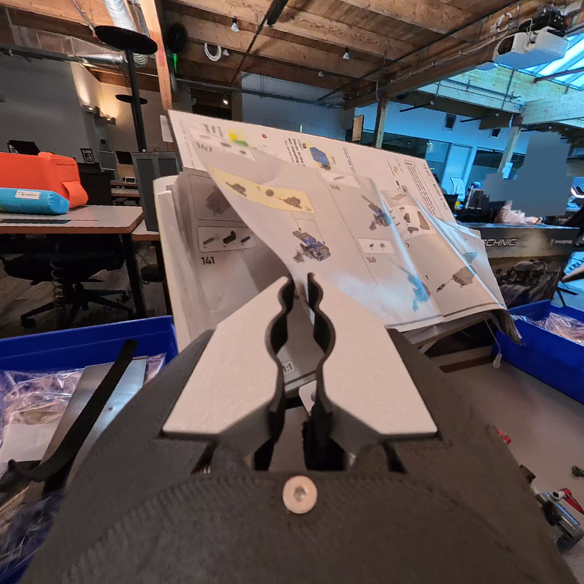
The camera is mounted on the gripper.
whether the point at column 367, row 398 is farther from the viewer than the point at column 395, row 332
Return a boolean. Answer: false
What's farther from the viewpoint: the point at column 11, row 239 or the point at column 92, row 38? Answer in a sentence. Answer: Checking the point at column 11, row 239 against the point at column 92, row 38, the farther from the camera turns out to be the point at column 92, row 38.
How far would I have to move to get from the point at column 11, row 239 to the point at column 107, row 48 in a straight line? Roughly is fine. Answer in a sentence. Answer: Between the point at column 11, row 239 and the point at column 107, row 48, the distance is 19 feet.
i need the depth for the point at column 131, row 181
Roughly is fine. Answer in a sentence. Answer: From the lens, the point at column 131, row 181 is about 16 feet away.
Give an estimate of the distance between the point at column 131, row 181 and the point at column 395, row 332. Roughly is fine. Reply in plain English. Answer: Straight-line distance, the point at column 131, row 181 to the point at column 395, row 332: 19 feet.
How far back from the lens is the point at column 558, row 71? Roughly is fine. Answer in a sentence. Answer: The scene depth at the point at column 558, row 71 is 15 feet.
Find the distance between the point at column 107, row 48 and the camera. Roughly is fine. Answer in a sentence. Answer: The camera's distance to the point at column 107, row 48 comes out to 17 feet.
